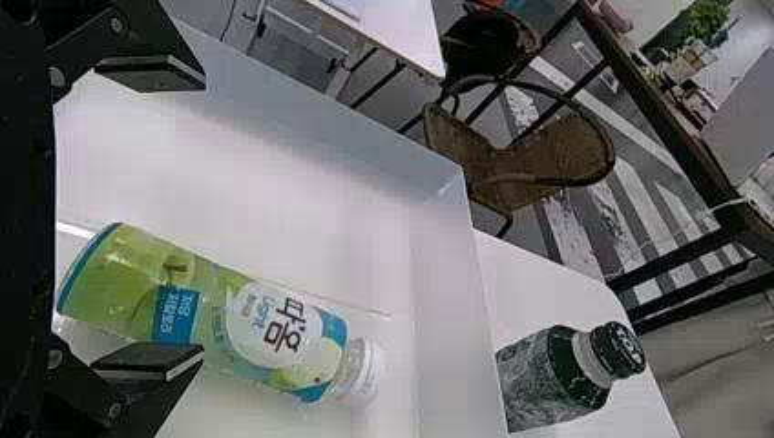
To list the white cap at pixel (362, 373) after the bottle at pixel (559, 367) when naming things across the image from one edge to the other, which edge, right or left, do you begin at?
right

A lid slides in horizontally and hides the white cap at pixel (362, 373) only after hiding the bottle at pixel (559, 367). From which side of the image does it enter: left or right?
right

